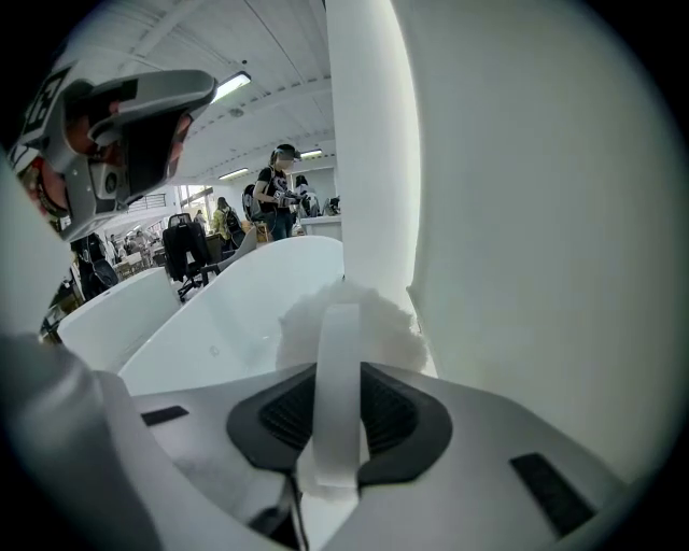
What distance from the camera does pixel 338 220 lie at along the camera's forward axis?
1.385 meters

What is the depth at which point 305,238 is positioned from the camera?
1.036 metres

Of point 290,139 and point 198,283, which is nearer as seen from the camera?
point 198,283

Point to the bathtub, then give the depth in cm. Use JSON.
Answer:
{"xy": [233, 306], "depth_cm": 75.9}

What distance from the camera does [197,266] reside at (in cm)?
194.0

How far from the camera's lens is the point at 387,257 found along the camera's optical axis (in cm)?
36.9

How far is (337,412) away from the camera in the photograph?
3.33 inches

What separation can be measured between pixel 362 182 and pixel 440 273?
0.240 metres

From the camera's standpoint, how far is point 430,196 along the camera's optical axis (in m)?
0.251

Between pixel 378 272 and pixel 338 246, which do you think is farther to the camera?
pixel 338 246

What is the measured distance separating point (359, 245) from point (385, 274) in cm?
9.6

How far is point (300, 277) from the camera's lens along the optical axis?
3.176 feet

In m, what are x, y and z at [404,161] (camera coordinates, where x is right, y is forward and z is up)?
(0.123, 0.278, 0.240)

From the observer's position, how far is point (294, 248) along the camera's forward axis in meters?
1.017

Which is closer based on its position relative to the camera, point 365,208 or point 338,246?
point 365,208

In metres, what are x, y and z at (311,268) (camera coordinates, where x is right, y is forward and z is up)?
(-0.193, 0.965, 0.068)

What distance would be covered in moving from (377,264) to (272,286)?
760mm

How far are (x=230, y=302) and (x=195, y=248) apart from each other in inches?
78.81
